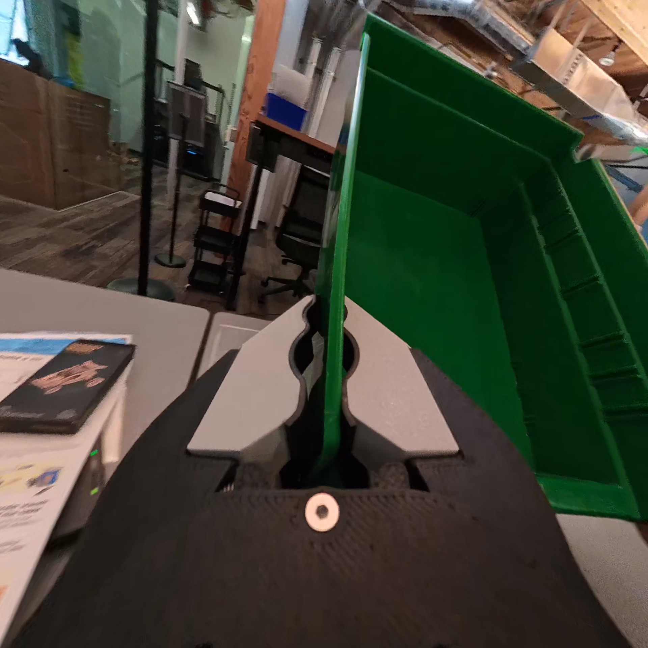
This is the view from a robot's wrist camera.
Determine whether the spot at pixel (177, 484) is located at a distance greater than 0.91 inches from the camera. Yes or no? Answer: Yes
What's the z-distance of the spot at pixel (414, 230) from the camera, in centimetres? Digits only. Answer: 26.7
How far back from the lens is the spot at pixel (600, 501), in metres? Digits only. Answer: 0.147
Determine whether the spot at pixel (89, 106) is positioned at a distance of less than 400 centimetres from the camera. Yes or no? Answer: Yes
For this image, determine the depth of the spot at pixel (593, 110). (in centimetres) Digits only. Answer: 299.8
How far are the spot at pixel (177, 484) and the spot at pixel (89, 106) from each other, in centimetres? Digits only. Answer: 395.8
